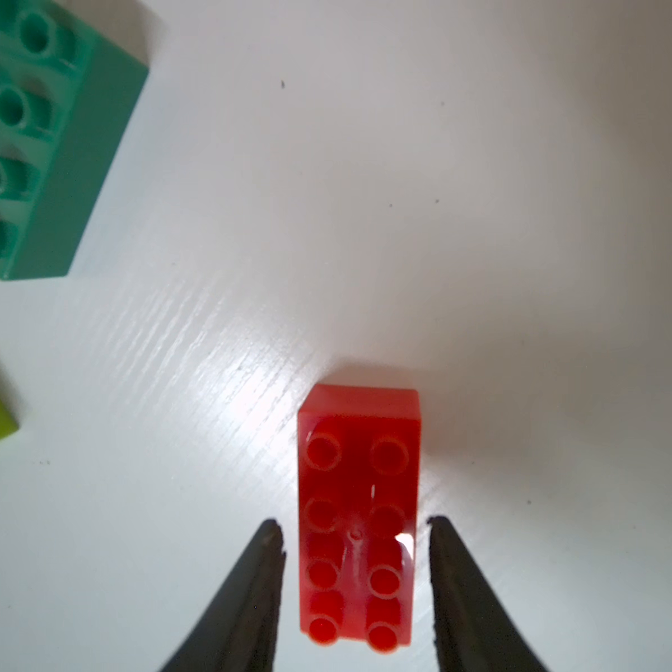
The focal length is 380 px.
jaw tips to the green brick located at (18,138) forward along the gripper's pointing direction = 4.2 cm
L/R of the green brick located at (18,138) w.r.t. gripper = left
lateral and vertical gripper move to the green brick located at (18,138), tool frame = 8.3 cm to the left / 8.6 cm up
